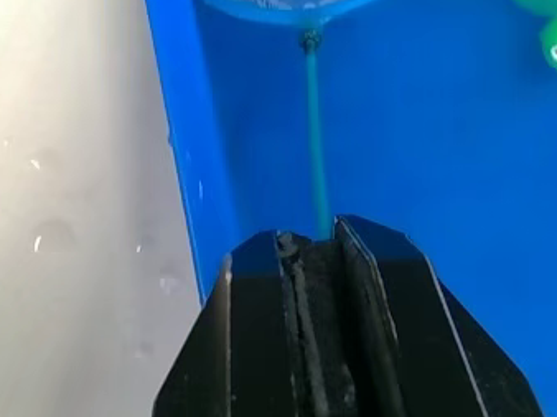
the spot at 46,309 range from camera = 19 centimetres
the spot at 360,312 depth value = 7 centimetres
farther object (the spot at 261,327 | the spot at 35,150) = the spot at 35,150
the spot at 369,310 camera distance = 7 centimetres
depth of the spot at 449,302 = 7 centimetres
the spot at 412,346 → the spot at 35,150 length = 18 centimetres
